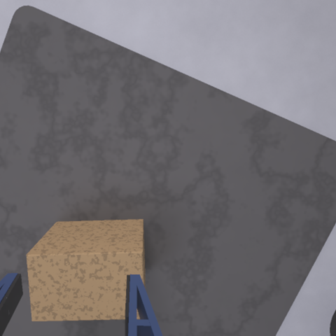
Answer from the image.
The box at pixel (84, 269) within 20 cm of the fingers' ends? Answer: yes
